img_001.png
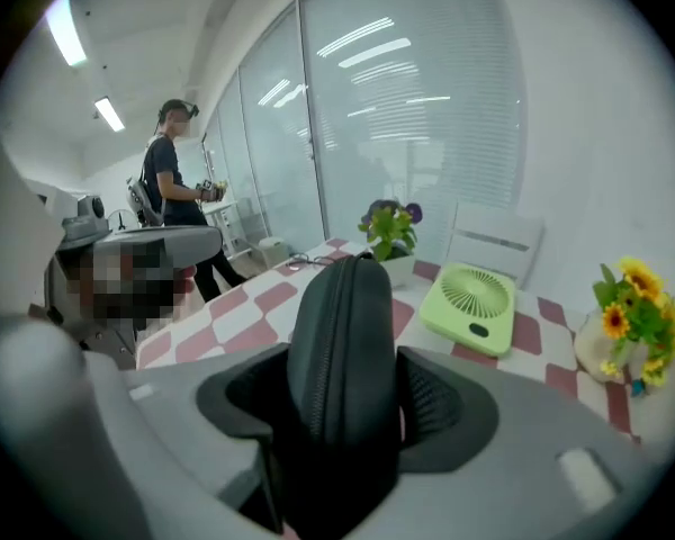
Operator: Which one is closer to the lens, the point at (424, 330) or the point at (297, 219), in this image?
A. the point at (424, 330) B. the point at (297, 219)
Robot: A.
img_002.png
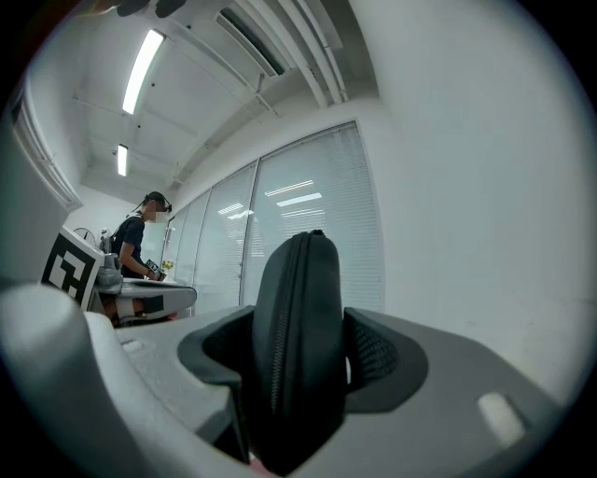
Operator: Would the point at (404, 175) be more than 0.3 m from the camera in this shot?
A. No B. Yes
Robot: B.
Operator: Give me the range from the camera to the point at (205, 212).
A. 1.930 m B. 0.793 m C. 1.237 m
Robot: A.
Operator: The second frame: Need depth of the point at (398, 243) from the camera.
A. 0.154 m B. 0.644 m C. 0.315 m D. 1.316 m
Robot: B.
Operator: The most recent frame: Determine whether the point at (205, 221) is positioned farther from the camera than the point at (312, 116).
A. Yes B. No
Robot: A.
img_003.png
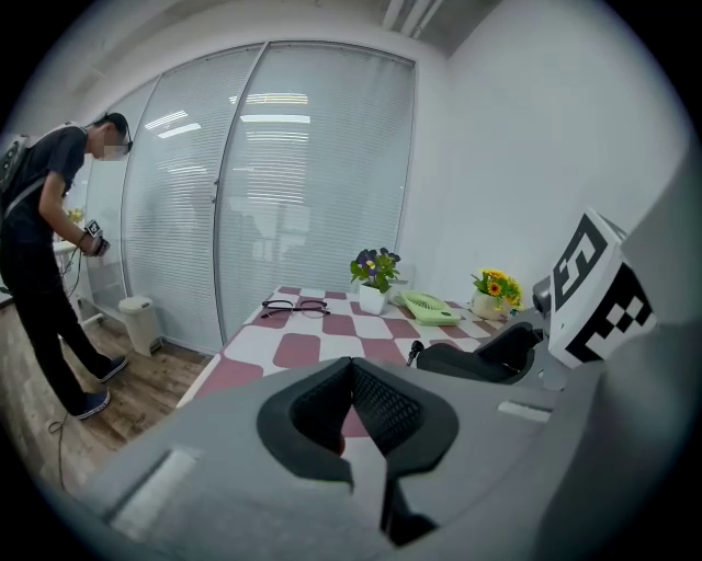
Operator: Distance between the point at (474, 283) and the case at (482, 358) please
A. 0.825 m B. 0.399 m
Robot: B.
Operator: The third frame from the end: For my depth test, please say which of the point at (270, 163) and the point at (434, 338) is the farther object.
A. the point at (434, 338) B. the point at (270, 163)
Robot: B.
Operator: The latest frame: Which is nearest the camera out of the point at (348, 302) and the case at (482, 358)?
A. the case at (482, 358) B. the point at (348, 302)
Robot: A.
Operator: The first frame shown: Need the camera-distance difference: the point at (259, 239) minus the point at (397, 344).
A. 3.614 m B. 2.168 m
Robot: B.
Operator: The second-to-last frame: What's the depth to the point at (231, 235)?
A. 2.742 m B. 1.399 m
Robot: B.
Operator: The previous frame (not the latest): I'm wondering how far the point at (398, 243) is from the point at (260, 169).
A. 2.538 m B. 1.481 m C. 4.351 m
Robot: B.
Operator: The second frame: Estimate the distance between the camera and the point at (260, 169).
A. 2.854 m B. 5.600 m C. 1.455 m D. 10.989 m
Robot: C.
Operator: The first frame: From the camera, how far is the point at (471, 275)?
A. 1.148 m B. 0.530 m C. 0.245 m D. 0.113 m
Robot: C.
